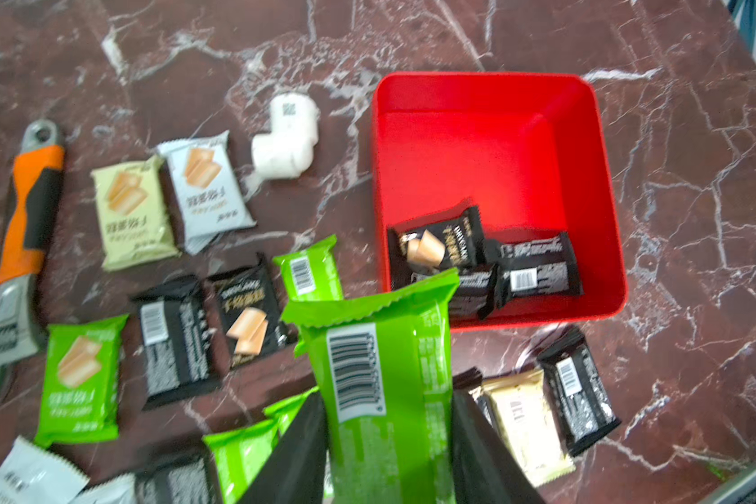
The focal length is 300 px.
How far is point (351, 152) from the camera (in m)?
0.280
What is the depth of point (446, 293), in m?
0.088
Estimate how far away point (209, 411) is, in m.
0.237
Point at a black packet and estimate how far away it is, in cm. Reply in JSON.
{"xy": [176, 338], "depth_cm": 22.9}
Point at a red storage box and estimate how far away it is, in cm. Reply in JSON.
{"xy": [494, 141], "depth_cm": 29.4}
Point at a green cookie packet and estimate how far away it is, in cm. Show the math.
Location: (309, 270)
Edges: (281, 273), (336, 267)
Apparent span = √((336 − 281)² + (273 − 267)²) = 55 px
Physical span ≈ 4.4 cm
Depth = focal length × physical span ÷ apparent span = 300 × 4.4 ÷ 55 = 24.0 cm
